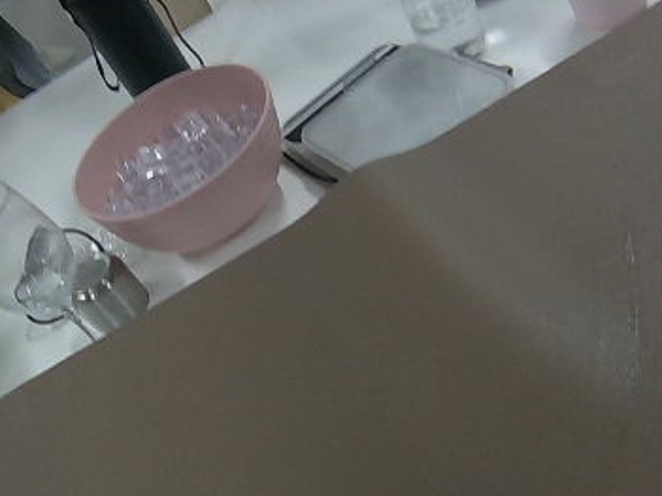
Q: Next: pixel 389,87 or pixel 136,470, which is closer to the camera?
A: Pixel 136,470
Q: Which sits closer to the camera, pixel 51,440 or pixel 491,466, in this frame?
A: Pixel 491,466
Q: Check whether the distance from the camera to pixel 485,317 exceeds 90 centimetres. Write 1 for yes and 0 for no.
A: 0
